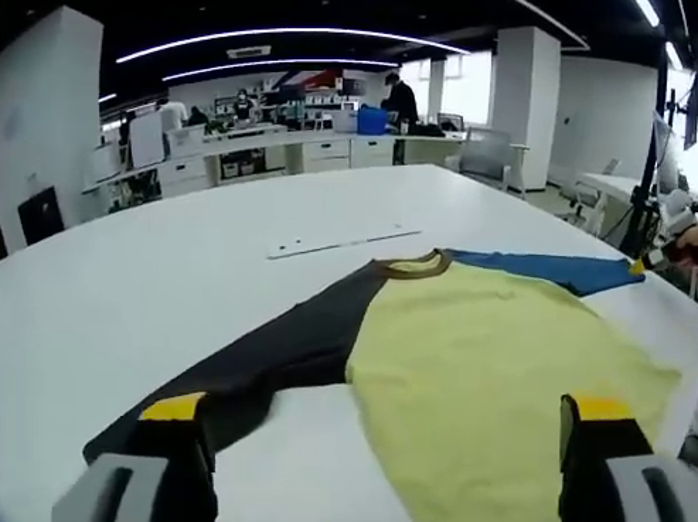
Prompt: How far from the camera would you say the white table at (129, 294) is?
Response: Somewhere near 0.414 m.

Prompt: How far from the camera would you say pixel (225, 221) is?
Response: Somewhere near 0.673 m.

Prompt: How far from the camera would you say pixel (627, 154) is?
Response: Somewhere near 2.658 m.

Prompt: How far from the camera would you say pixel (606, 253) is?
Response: Somewhere near 0.485 m.

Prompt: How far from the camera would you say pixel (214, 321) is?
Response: Somewhere near 0.357 m.

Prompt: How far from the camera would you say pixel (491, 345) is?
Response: Somewhere near 0.293 m.

